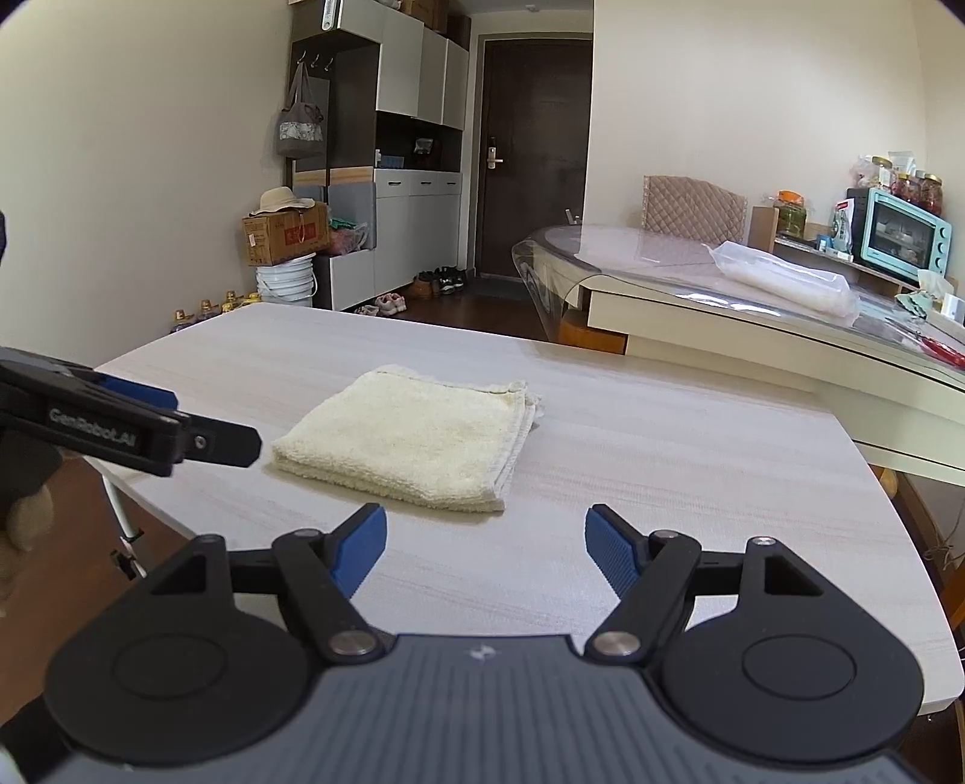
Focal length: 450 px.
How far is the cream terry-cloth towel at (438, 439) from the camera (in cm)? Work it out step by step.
Physical size ≈ 14.6 cm
Edges: (299, 422), (520, 450)
Size in the image = √((520 - 299)² + (450 - 422)²) = 223 px
Depth = focal length · physical size / size in the image = 450 · 14.6 / 223 = 29.5 cm
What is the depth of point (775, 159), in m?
1.317
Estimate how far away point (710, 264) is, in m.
0.579
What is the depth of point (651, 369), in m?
0.449
